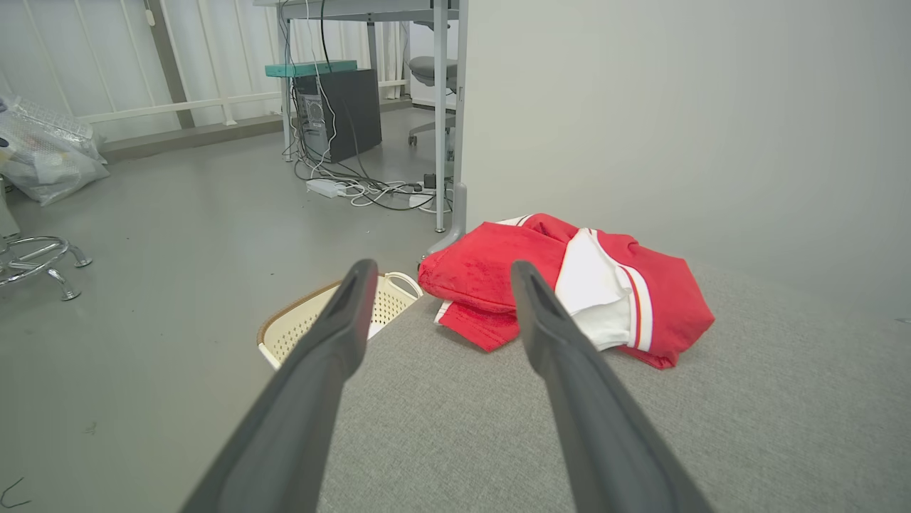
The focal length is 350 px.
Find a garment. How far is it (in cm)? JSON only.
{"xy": [624, 287], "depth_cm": 28.7}
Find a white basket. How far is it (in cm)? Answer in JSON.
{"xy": [286, 326], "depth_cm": 64.9}
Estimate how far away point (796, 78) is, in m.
0.518
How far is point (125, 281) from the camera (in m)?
1.010
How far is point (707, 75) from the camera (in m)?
0.587
